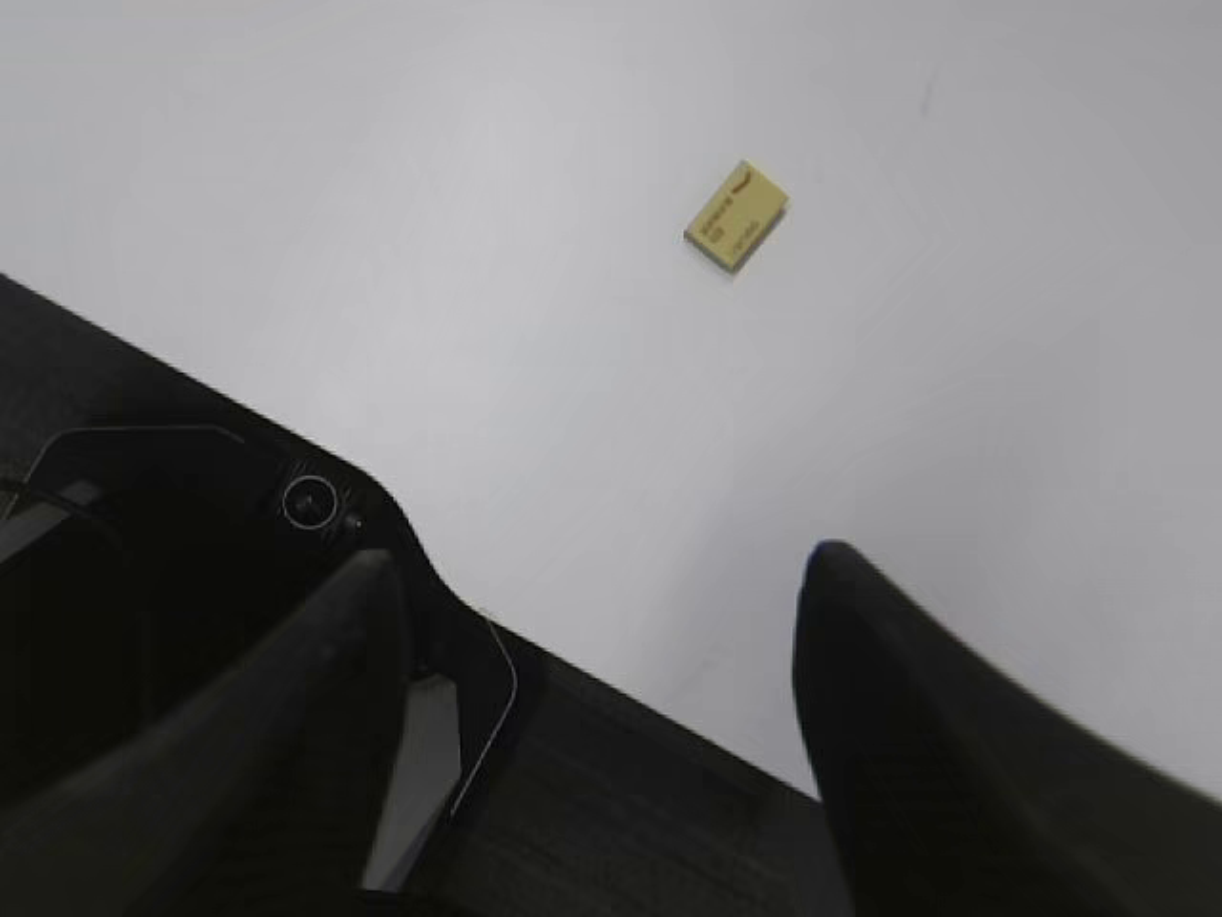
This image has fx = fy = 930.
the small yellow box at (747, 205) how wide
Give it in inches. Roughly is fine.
1 inch
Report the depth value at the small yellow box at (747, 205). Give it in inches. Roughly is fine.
13 inches
